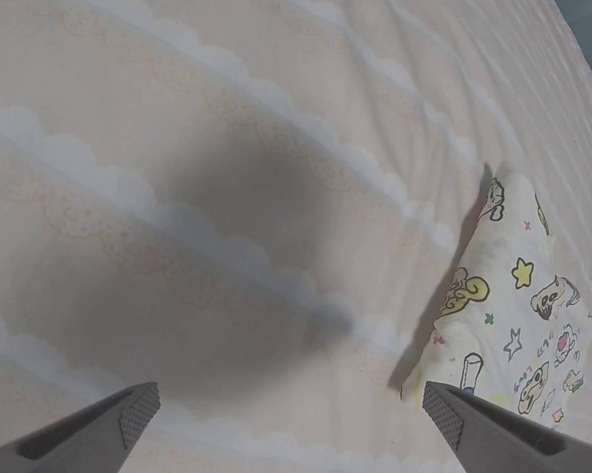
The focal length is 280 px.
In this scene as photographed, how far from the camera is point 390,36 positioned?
0.173 meters

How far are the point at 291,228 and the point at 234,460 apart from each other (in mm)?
116

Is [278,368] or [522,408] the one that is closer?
[278,368]

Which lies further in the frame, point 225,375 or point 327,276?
point 327,276

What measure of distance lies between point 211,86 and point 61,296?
111mm

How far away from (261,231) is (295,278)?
2.7cm

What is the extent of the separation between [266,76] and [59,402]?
178mm

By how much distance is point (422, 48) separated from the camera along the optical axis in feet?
0.612

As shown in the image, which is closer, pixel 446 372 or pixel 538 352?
pixel 446 372

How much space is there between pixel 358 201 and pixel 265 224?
54mm

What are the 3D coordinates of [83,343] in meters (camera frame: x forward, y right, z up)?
(0.091, -0.084, -0.041)

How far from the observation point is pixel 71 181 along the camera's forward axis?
0.094 meters

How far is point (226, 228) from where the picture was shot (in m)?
0.120

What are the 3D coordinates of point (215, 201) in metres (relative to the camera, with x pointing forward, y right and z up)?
(0.118, -0.034, 0.015)

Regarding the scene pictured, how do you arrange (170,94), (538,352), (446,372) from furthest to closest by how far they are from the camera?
1. (538,352)
2. (446,372)
3. (170,94)

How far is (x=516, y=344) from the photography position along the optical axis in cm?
15.7

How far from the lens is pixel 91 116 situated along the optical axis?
0.323 ft

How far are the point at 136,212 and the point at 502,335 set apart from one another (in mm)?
213

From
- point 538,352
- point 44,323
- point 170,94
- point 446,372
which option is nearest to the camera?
point 44,323

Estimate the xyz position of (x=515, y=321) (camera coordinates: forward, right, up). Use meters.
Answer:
(0.155, 0.147, -0.055)

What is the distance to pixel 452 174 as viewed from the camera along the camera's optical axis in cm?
18.7

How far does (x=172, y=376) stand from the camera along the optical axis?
0.342 feet

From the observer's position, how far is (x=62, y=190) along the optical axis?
0.092 metres
